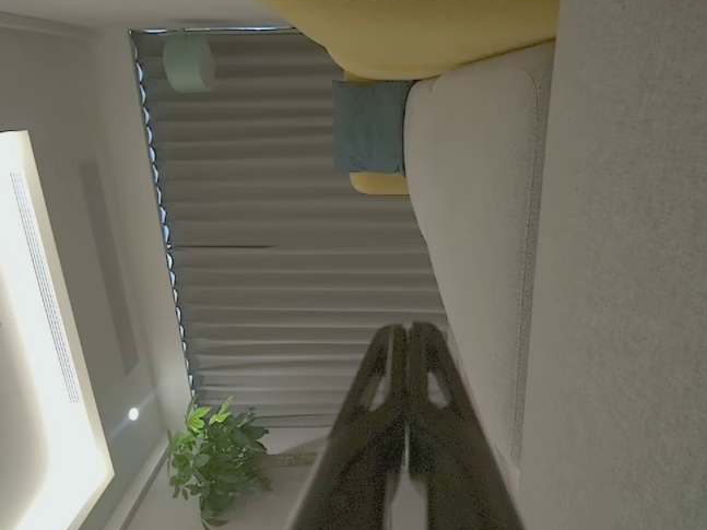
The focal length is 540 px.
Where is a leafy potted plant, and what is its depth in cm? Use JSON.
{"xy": [218, 457], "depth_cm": 349.1}
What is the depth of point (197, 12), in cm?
266.0
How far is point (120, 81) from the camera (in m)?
3.427
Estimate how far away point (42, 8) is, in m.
2.414
